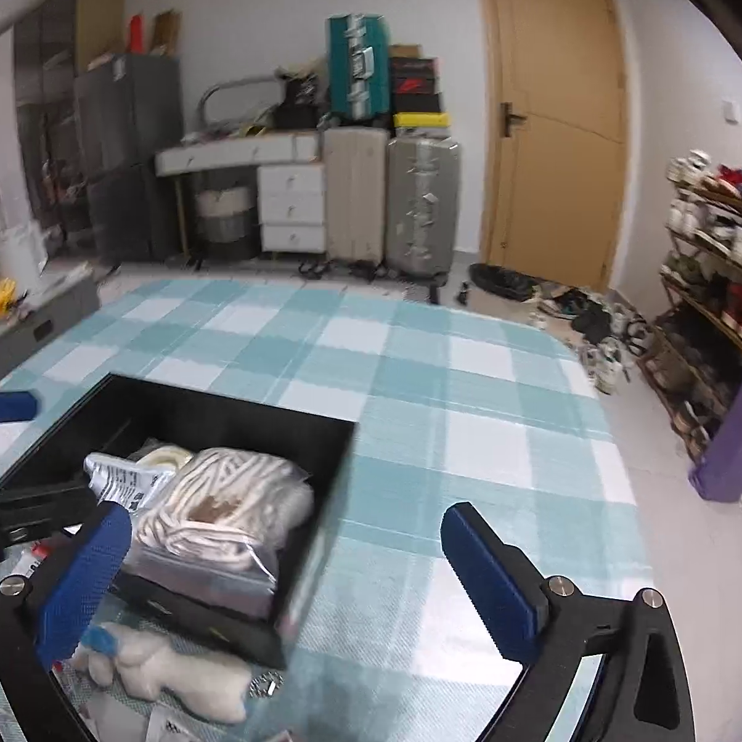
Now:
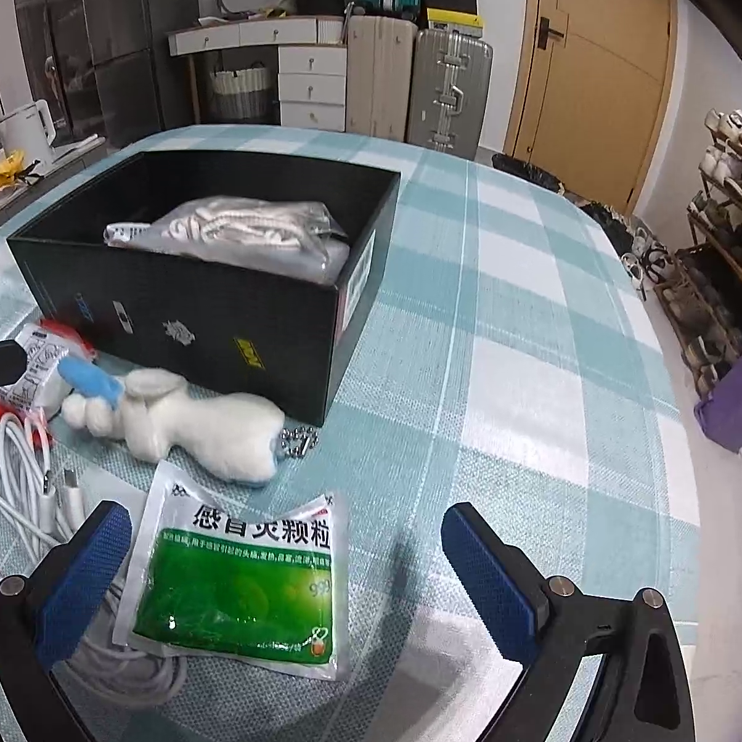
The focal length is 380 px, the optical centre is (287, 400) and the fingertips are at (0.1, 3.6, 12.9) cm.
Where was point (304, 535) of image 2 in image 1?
out of view
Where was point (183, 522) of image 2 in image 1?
out of view
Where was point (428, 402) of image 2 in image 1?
[381, 640]
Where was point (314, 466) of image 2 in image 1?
[279, 702]
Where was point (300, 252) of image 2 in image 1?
[251, 569]
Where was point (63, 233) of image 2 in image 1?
[45, 476]
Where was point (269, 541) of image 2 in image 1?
out of view
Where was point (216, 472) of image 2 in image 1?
[199, 714]
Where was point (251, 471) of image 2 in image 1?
[226, 718]
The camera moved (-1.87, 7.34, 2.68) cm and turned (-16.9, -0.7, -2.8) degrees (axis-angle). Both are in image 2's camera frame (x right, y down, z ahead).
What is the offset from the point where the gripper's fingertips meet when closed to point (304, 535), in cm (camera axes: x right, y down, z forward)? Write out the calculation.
Match in image 1: out of view, so can't triangulate
Depth by eye ≈ 12.2 cm
Right of the camera ≈ 0.6 cm
Down from the camera ≈ 4.5 cm
From the fingertips = (right, down, depth) - fingertips = (0.6, 4.5, 12.2) - (0.1, 3.6, 12.9) = (0.5, 0.9, -0.7) cm
If I closed now, would that point be between the fingertips? yes
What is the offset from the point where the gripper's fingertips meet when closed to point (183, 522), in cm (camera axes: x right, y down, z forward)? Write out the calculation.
Match in image 1: out of view, so can't triangulate
Depth by eye ≈ 11.9 cm
Right of the camera ≈ -3.5 cm
Down from the camera ≈ 4.1 cm
From the fingertips = (right, down, depth) - fingertips = (-3.5, 4.1, 11.9) - (0.1, 3.6, 12.9) = (-3.6, 0.5, -1.0) cm
If I closed now, would that point be between the fingertips? maybe
